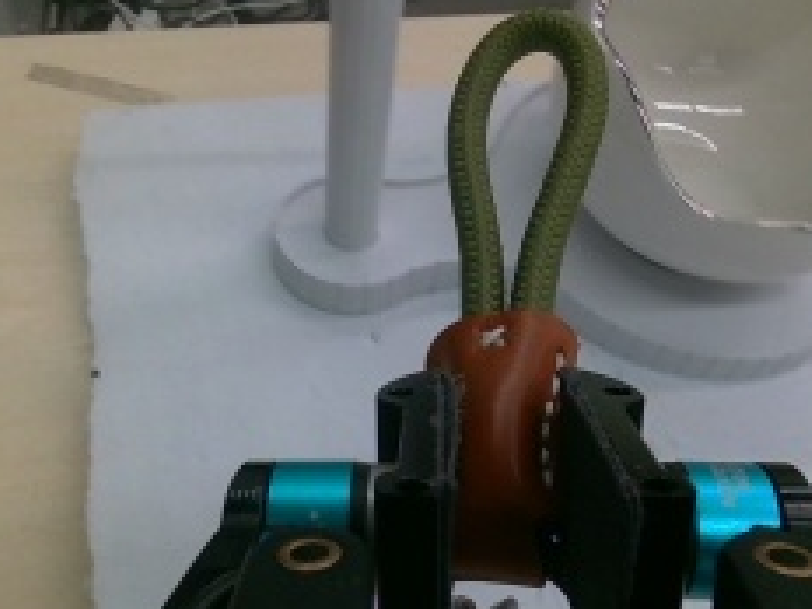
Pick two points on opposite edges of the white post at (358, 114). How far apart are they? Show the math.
Physical span: about 1.7 cm
Opposite edges: (331, 114), (387, 115)
Span in pixels = sqrt((387 - 331)^2 + (115 - 114)^2) = 56 px
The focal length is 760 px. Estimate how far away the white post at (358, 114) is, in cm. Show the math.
Depth = focal length * physical span / span in pixels = 760 * 1.7 / 56 = 23.1 cm
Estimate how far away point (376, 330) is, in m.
0.283
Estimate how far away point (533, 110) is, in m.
0.338
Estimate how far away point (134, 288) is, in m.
0.278
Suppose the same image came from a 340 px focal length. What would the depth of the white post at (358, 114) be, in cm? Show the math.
Depth = focal length * physical span / span in pixels = 340 * 1.7 / 56 = 10.3 cm
